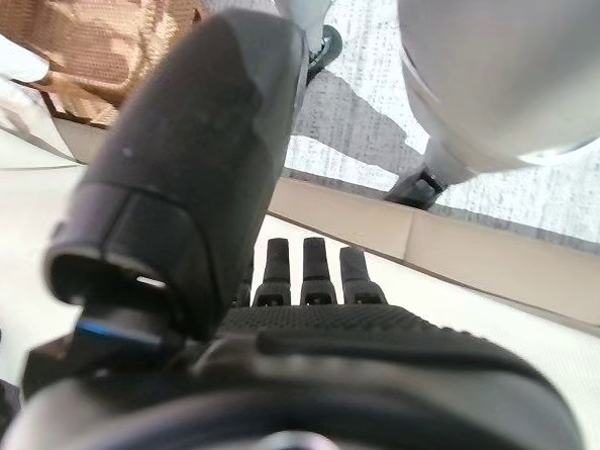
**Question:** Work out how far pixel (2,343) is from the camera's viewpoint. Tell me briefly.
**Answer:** Approximately 26.3 cm.

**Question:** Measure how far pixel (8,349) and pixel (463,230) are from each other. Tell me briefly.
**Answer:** Somewhere around 53.5 cm.

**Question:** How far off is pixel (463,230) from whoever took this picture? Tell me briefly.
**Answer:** About 43.4 cm.

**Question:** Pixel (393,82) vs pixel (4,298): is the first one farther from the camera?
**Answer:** Yes

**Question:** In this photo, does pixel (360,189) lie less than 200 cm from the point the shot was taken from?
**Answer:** Yes

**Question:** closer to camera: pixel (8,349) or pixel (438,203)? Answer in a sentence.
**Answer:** It's pixel (8,349).

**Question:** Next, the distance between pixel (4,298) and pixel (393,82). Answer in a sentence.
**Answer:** The distance is about 66.8 cm.

